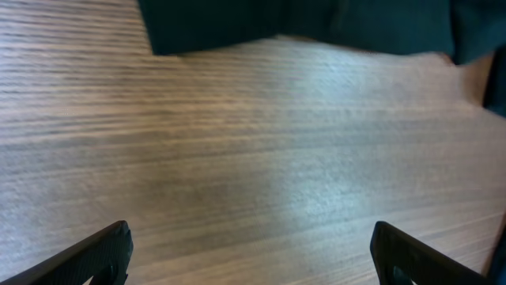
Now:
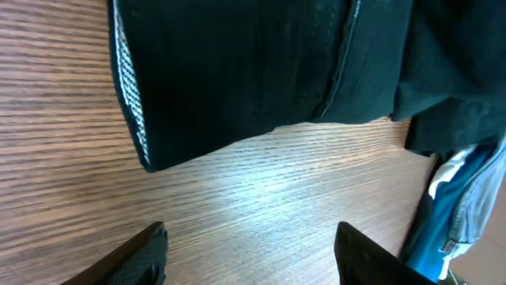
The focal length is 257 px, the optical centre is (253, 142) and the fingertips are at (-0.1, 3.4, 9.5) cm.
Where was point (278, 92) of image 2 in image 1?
out of view
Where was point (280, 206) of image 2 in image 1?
[312, 148]
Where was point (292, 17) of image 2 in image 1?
out of view
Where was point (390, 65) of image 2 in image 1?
out of view
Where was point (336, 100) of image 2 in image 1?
[352, 1]
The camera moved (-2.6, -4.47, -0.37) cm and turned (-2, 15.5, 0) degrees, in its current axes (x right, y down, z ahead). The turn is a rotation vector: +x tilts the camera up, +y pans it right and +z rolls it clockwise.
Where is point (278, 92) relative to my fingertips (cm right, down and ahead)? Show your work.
Same point in image 1: out of view, so can't triangulate
Depth ≈ 10.0 cm
Right of the camera = (x - centre x) * depth / focal length = (278 - 253) * 10.0 / 257 = 1.0 cm
Down from the camera = (y - centre y) * depth / focal length = (92 - 142) * 10.0 / 257 = -1.9 cm
Offset = (right, down, depth) - fingertips = (1.0, -1.9, 10.0) - (-0.1, 3.4, 9.5) = (1.1, -5.3, 0.5) cm
Would the fingertips close on that exact spot? no
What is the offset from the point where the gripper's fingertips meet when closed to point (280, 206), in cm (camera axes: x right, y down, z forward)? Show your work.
Same point in image 1: (312, 148)
Lens distortion: small
Without the rotation = (312, 148) rotated by (2, -15.5, 0) degrees = (241, 139)
Parallax in y = 139 - 206 = -67 px
Pixels from centre = 139 - 142 = -3 px
Depth = (focal length * move down - pixels from centre * move ahead) / parallax = (257 * (-4.47) - (-3) * (-0.37)) / (-67) = (-1148.79 - 1.11) / (-67) = -1149.9 / (-67) = 17.2 cm
Right of the camera = (x - centre x) * depth / focal length = (280 - 253) * 17.2 / 257 = 1.8 cm
Down from the camera = (y - centre y) * depth / focal length = (206 - 142) * 17.2 / 257 = 4.3 cm
Offset = (right, down, depth) - fingertips = (1.8, 4.3, 17.2) - (-0.1, 3.4, 9.5) = (1.9, 0.9, 7.7) cm
Would the fingertips close on that exact spot? no
